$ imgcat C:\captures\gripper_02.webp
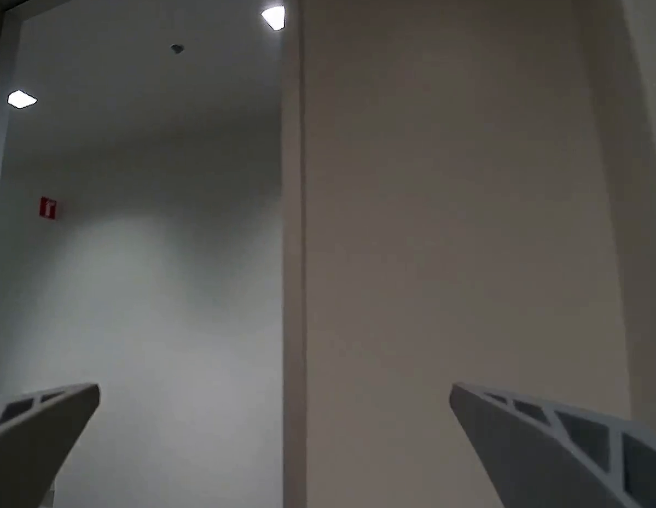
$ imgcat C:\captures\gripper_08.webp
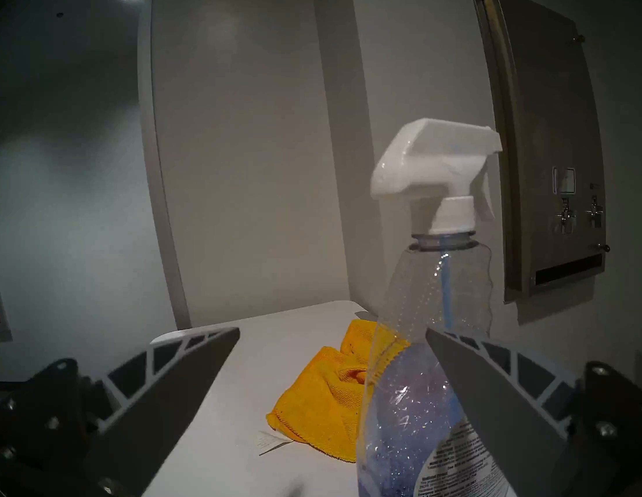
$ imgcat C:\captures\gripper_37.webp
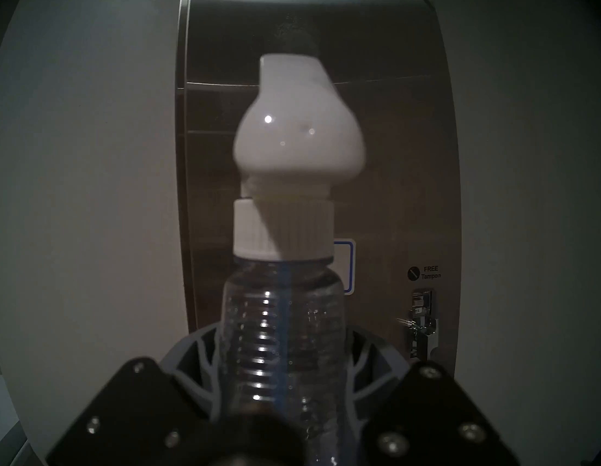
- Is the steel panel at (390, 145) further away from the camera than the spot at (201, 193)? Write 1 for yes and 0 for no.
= 1
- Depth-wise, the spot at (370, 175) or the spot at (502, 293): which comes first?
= spot at (370, 175)
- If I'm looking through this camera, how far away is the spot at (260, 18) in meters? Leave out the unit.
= 0.25
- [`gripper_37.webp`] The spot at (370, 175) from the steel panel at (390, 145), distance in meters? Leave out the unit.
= 0.04
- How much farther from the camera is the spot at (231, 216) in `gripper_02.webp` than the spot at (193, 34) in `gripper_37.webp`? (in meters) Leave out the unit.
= 2.50
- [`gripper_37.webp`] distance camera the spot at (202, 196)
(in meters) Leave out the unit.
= 0.24
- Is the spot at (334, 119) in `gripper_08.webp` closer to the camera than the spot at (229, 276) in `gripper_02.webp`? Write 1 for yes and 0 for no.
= 1
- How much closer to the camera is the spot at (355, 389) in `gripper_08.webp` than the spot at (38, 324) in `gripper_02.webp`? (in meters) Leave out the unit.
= 2.81
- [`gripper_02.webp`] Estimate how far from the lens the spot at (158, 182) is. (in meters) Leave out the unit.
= 2.94
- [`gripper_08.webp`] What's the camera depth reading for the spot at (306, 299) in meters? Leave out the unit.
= 0.77
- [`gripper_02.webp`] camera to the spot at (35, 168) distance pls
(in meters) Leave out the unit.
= 3.34
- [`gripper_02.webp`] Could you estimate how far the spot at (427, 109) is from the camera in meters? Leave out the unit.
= 0.80
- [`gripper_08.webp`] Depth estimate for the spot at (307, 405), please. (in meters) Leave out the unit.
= 0.32
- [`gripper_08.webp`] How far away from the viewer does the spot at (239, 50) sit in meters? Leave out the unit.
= 0.67
